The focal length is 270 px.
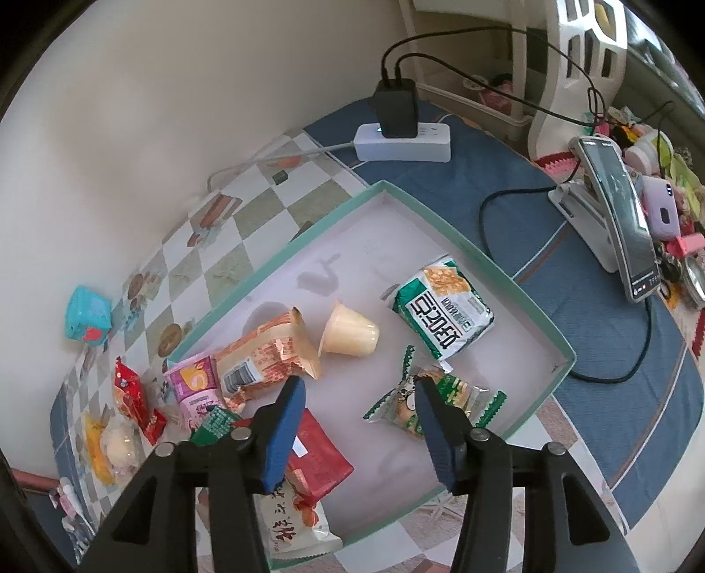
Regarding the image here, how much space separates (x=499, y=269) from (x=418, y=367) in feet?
0.311

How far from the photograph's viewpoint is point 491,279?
19.8cm

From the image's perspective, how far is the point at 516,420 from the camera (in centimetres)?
16.6

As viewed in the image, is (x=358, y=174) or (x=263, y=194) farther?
(x=263, y=194)

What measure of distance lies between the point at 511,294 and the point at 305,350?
16.4 cm

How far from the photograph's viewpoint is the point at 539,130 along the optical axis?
208 millimetres

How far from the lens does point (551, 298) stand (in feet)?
0.627

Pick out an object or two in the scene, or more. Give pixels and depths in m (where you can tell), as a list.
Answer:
- red packet [320, 459]: 0.160 m
- green-white packet [443, 311]: 0.183 m
- teal-rimmed tray [520, 300]: 0.177 m
- stand [592, 229]
- orange packet [265, 357]: 0.194 m
- jelly cup [348, 333]: 0.188 m

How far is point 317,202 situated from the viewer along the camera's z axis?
0.292m

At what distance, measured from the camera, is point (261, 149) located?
0.367 metres

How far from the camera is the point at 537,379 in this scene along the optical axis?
6.74 inches

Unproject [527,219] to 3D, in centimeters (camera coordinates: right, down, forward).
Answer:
(17.0, -9.1, 22.2)

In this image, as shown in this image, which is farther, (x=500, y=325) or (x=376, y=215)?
(x=376, y=215)

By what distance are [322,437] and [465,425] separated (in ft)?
0.406

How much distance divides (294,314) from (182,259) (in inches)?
9.75

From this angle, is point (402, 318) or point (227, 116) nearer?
point (402, 318)

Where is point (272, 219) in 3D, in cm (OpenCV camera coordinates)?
(-10.1, -11.0, 30.1)

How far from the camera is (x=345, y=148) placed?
32.0 centimetres
